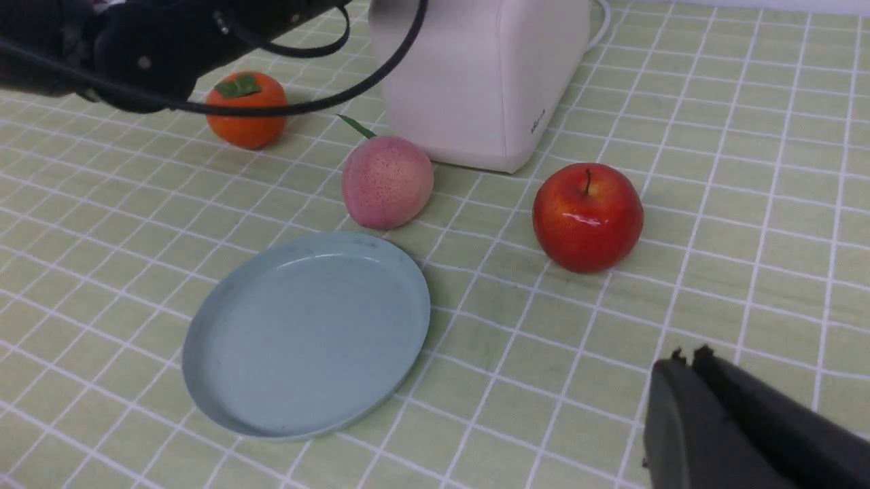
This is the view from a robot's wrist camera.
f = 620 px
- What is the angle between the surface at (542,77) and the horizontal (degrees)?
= 89
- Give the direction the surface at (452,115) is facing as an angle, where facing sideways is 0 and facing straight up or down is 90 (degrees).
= 0
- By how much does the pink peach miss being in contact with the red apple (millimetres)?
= 101
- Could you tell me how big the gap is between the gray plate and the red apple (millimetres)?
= 90
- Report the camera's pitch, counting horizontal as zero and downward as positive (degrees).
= 45
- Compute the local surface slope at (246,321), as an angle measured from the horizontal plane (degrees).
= 1
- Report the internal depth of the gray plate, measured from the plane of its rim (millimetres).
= 12
